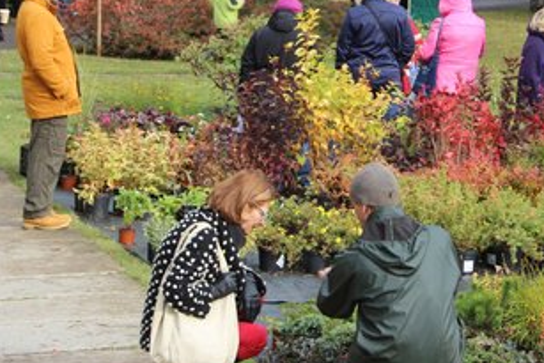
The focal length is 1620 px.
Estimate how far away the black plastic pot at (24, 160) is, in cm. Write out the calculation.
Endpoints: (24, 143), (22, 176)
Actual size ≈ 27.9 cm
Size in the image = √((24 - 22)² + (176 - 143)²) = 33 px
Depth = focal length · actual size / size in the image = 1620 · 27.9 / 33 = 1369.6 cm
